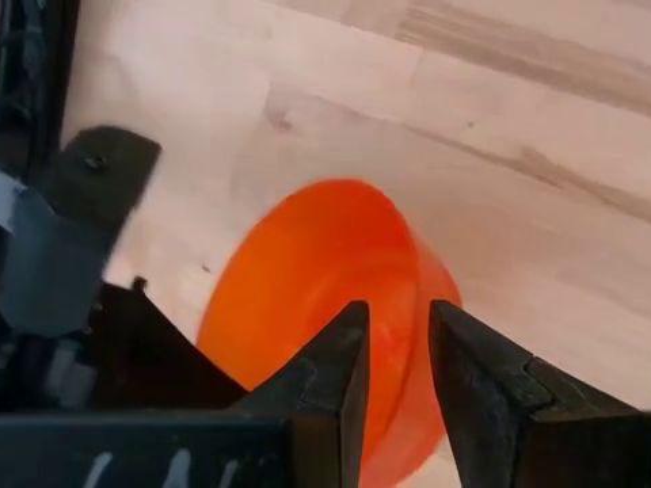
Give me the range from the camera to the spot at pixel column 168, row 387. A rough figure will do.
16 cm
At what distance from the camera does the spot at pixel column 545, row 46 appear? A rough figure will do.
22 cm
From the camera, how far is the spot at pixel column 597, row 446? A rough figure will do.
4 cm
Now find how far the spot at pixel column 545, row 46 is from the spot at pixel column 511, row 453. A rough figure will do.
23 cm
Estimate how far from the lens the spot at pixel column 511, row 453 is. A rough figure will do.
6 cm
